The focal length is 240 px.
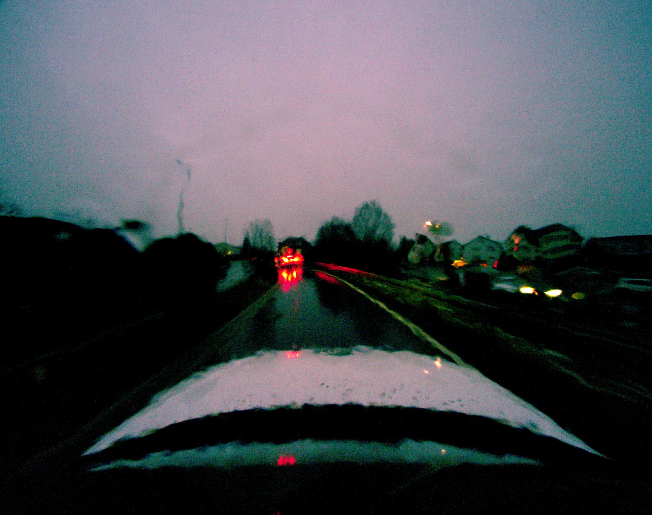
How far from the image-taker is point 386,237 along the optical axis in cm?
2246

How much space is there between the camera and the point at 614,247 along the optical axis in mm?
65833

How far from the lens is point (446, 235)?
694 centimetres

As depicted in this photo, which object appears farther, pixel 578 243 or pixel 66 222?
pixel 578 243

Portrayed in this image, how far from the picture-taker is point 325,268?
27.5m

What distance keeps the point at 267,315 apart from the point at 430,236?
5081mm

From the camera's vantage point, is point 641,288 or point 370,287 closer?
point 370,287

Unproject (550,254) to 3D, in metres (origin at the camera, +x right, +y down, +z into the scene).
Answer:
(66.08, -0.47, 73.39)

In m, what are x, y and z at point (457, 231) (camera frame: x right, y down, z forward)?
(3.60, -0.68, 6.94)

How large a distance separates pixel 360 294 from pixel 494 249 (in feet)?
266

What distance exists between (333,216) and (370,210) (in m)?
12.9

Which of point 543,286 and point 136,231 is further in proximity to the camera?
point 543,286

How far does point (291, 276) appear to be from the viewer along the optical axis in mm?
35466

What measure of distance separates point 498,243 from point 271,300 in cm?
8443

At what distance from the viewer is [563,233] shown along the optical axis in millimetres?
72299

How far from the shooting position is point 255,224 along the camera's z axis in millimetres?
13612

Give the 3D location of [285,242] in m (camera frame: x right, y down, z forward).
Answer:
(-11.44, -3.28, 61.54)

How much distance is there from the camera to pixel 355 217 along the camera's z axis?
23.5m

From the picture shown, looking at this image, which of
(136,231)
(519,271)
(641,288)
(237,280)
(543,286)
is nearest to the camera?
(237,280)

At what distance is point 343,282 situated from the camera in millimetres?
14771

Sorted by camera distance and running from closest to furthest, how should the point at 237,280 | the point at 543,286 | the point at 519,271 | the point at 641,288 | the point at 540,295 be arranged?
the point at 237,280 < the point at 540,295 < the point at 543,286 < the point at 641,288 < the point at 519,271

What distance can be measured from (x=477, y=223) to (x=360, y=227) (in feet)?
53.8

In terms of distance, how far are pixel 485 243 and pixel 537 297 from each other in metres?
68.5
